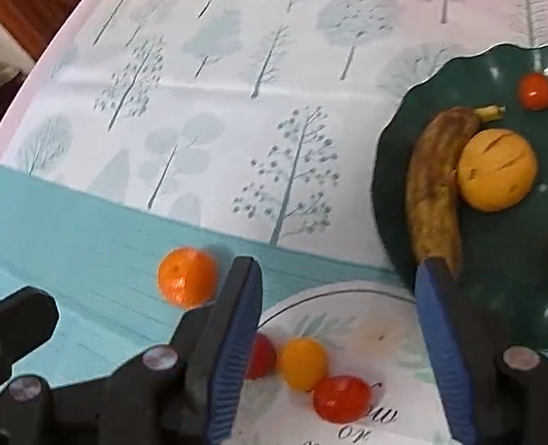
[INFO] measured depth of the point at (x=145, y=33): 52 cm
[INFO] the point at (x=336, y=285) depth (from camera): 33 cm
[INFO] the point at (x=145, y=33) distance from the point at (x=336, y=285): 39 cm
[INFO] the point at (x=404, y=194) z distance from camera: 32 cm
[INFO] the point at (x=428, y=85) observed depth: 34 cm
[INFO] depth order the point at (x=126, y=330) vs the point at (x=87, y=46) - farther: The point at (x=87, y=46)
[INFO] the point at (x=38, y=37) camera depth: 121 cm
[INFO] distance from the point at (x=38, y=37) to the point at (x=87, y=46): 87 cm
